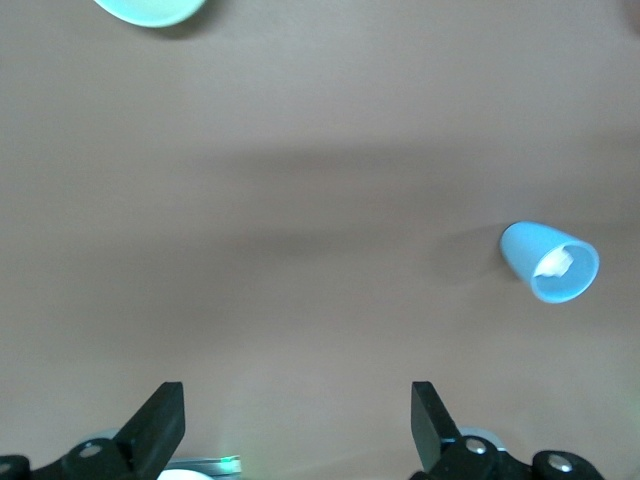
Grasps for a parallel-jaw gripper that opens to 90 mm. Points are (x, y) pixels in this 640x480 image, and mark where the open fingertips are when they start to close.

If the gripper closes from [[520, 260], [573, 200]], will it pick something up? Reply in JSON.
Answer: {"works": false, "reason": "finger_hits_object"}

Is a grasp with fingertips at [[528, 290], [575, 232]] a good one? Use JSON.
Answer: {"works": true}

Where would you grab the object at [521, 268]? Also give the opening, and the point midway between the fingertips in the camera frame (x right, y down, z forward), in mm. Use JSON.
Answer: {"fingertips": [[525, 289], [577, 234]], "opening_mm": 90, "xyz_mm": [284, 23, 480]}

